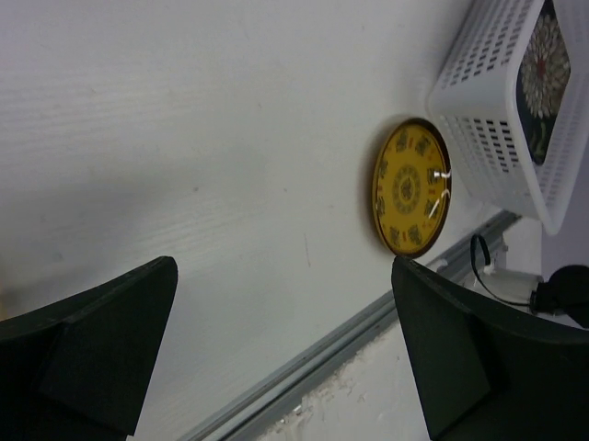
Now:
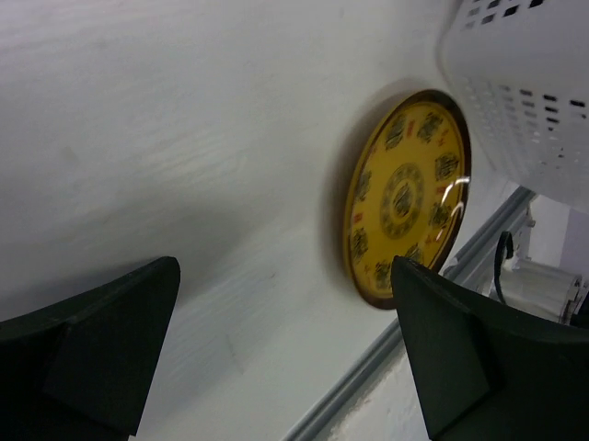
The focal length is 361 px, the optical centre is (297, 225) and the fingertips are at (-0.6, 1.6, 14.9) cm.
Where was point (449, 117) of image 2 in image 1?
[435, 141]
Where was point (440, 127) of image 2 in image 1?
[429, 147]
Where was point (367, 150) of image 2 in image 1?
[384, 147]
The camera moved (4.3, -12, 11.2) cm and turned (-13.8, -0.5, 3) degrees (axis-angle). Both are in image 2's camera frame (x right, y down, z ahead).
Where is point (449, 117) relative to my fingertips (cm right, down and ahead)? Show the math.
Same point in image 1: (435, 141)
Lens distortion: small
Without the rotation = (435, 141) rotated by (13.8, 0.5, -3) degrees = (444, 33)
Parallax in y = 33 - 117 = -84 px
Pixels from centre = 33 - 225 = -192 px
Depth = (focal length × move down - pixels from centre × move ahead) / parallax = (361 × (-12) - (-192) × 11.2) / (-84) = (-4332 - (-2150.4)) / (-84) = -2181.6 / (-84) = 26.0 cm
Right of the camera ≈ 11.1 cm
Down from the camera ≈ -7.9 cm
Offset = (right, down, depth) - fingertips = (11.1, -7.9, 26.0) - (-0.6, 1.6, 14.9) = (11.7, -9.5, 11.1) cm
Between the fingers? no
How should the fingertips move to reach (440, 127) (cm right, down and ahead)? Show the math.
Same point in image 1: (429, 147)
Lens distortion: small
Without the rotation = (429, 147) rotated by (13.8, 0.5, -3) degrees = (438, 41)
Parallax in y = 41 - 127 = -86 px
Pixels from centre = 41 - 225 = -184 px
Depth = (focal length × move down - pixels from centre × move ahead) / parallax = (361 × (-12) - (-184) × 11.2) / (-86) = (-4332 - (-2060.8)) / (-86) = -2271.2 / (-86) = 26.4 cm
Right of the camera ≈ 10.6 cm
Down from the camera ≈ -7.3 cm
Offset = (right, down, depth) - fingertips = (10.6, -7.3, 26.4) - (-0.6, 1.6, 14.9) = (11.2, -8.9, 11.5) cm
Between the fingers? no
